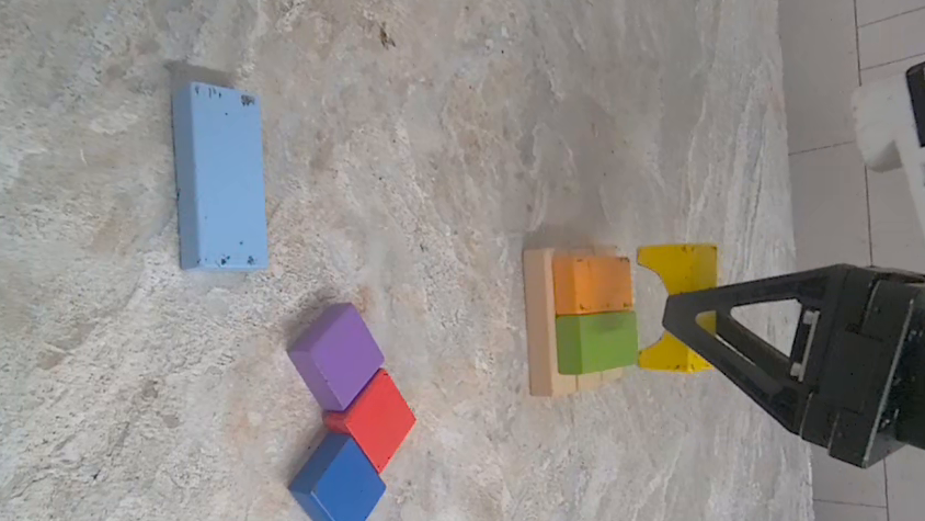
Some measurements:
Estimate the light-blue block seen at [221, 212]'s real width, not how big it looks in the image. The real width of the light-blue block seen at [221, 212] is roughly 1.2 inches.
how wide would u say the purple cube seen at [339, 359] is The real-world width of the purple cube seen at [339, 359] is close to 1.3 inches.
Compare the orange block seen at [594, 281] with the purple cube seen at [339, 359]: which one is closer to the camera? Depth-wise, of the orange block seen at [594, 281] and the purple cube seen at [339, 359], the nearer is the purple cube.
If I'm looking through this camera, how far away is the light-blue block seen at [221, 212]? The light-blue block seen at [221, 212] appears at a camera distance of 10.3 inches.
